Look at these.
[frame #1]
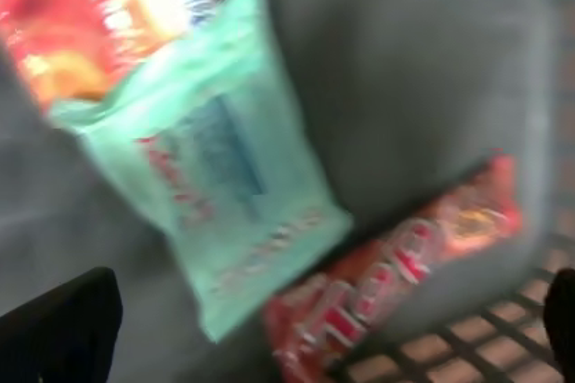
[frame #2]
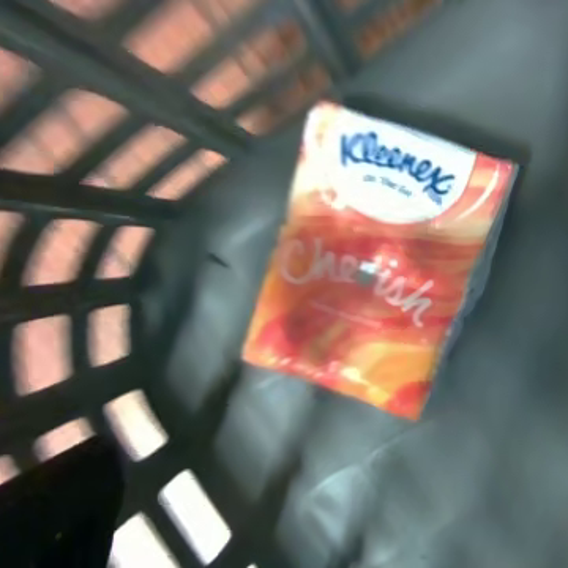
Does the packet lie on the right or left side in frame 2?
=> right
